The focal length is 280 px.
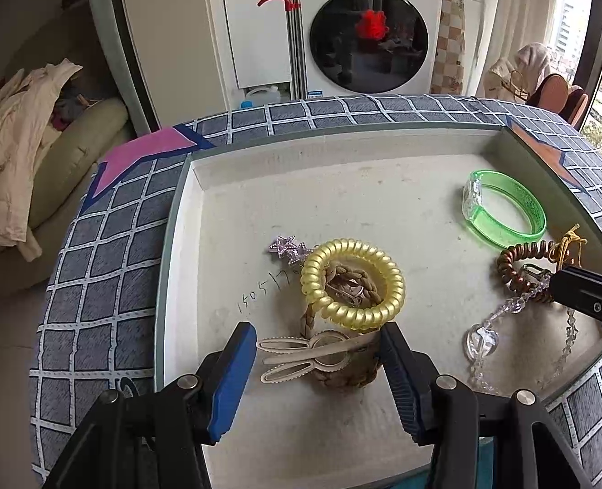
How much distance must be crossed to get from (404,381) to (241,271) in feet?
0.371

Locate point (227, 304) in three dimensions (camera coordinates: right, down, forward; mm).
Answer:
(-41, 33, 151)

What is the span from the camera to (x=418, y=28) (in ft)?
2.684

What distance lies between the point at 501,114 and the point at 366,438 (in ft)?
1.358

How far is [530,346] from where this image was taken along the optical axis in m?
0.112

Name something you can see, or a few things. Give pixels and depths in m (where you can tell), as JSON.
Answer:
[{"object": "shallow white tray", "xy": [170, 264], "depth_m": 0.135}, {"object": "beige bunny hair clips", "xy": [301, 357], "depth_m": 0.119}, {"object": "braided brown band", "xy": [351, 375]}, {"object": "yellow coil hair tie", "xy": [394, 286]}, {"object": "purple star clip", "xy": [288, 248], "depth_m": 0.165}]

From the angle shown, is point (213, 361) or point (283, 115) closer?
point (213, 361)

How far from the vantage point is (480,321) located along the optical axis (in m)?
0.127

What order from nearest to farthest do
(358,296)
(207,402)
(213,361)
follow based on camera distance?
(207,402)
(213,361)
(358,296)

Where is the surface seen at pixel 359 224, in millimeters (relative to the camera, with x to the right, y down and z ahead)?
(37, -13, 177)

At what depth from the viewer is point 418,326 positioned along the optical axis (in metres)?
0.131

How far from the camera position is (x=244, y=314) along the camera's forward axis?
0.146 meters

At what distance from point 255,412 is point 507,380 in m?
0.131

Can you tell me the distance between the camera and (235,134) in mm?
271

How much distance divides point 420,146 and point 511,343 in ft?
0.554

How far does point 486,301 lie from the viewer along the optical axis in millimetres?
134

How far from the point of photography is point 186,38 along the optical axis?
2.006 feet

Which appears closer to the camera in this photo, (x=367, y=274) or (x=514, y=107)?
(x=367, y=274)
